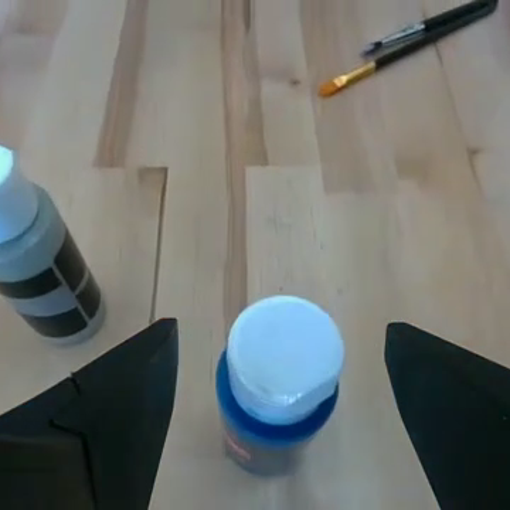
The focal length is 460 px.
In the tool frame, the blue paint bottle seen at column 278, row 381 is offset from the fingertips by 0 cm to the left, 0 cm down and 1 cm back.
